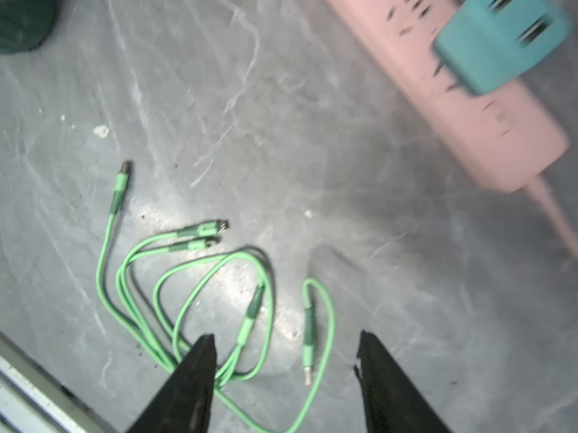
Moving the pink power strip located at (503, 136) toward the teal charger adapter: up or down, as seen in the picture?
Up

Tell me: right or left, which direction moves the gripper toward the pink power strip?
Right

Please say which way the teal charger adapter must be moved horizontally for it to be centred in this photo.
Left

